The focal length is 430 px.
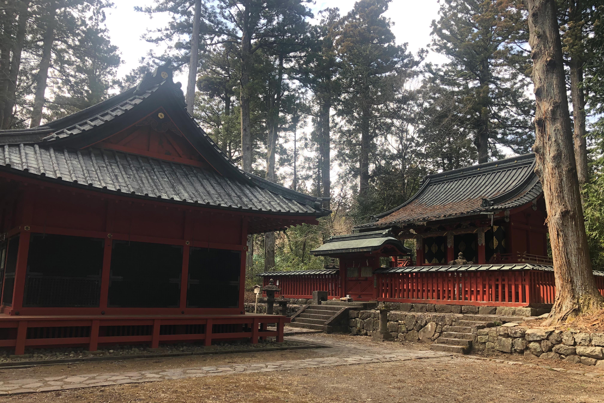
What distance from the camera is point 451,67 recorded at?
37.2 meters

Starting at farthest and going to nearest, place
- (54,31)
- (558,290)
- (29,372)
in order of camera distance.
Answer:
(54,31) > (558,290) > (29,372)

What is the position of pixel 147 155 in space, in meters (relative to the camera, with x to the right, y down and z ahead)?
(-4.15, -1.23, 11.62)

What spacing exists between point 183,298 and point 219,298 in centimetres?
105

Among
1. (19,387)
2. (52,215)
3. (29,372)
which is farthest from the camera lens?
(52,215)

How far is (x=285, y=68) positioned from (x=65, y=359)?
26692 mm

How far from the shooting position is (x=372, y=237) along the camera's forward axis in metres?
18.2

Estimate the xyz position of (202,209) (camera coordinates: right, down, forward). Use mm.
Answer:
(-2405, 183, 10430)

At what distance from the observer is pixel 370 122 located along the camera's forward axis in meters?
34.8

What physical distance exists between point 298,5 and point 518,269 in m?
22.5

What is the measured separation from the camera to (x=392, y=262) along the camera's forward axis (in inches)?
969

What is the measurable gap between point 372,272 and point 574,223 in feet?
25.9

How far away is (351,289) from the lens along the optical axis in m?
18.5

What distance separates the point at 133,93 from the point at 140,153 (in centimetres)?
209

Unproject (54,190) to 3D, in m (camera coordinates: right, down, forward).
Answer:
(-5.28, -0.23, 9.20)

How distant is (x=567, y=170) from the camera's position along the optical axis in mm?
11828

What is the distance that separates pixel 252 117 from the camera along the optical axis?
114 feet

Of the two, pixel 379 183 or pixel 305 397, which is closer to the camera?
pixel 305 397

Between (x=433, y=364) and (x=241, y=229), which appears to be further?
(x=241, y=229)

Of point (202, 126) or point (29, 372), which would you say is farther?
point (202, 126)

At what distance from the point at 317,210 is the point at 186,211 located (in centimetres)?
351

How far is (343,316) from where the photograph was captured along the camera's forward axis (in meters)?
16.7

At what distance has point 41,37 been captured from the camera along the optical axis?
25547mm
